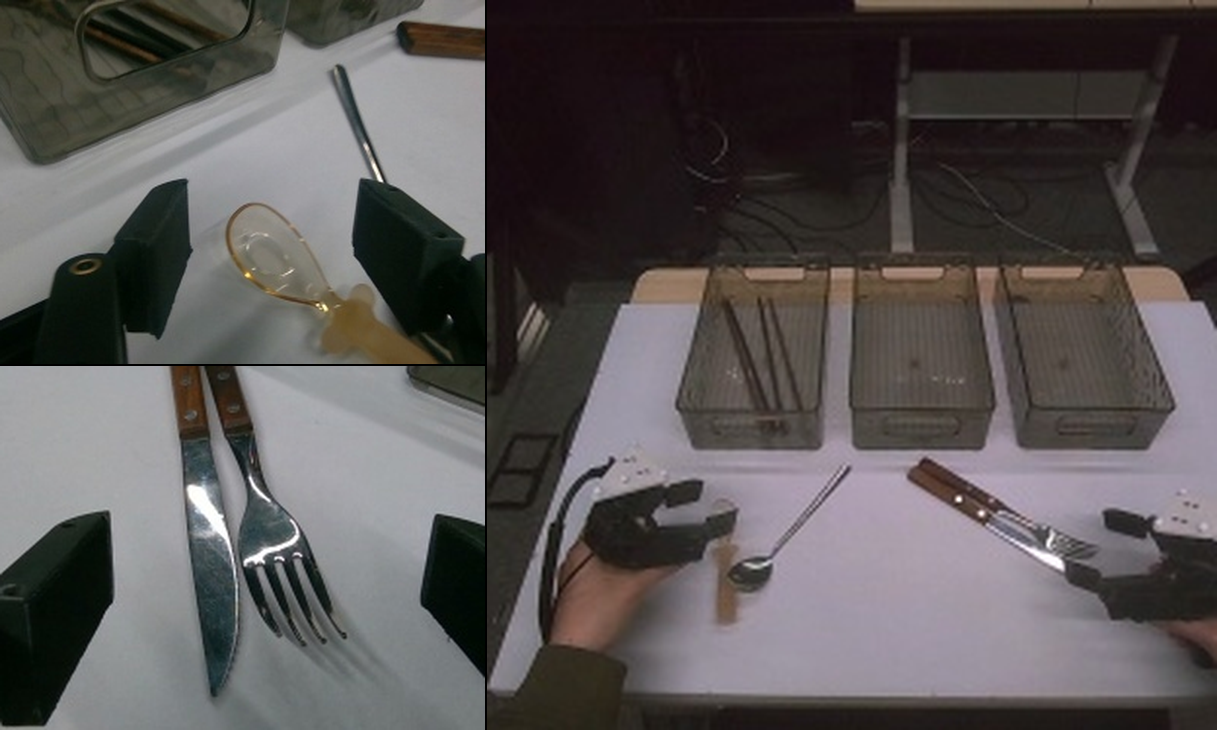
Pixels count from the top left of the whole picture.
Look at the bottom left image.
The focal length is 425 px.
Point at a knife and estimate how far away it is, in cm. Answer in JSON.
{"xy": [209, 534], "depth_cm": 15.2}
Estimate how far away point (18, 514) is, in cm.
17.3
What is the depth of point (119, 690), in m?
0.121
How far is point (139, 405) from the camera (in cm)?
21.3
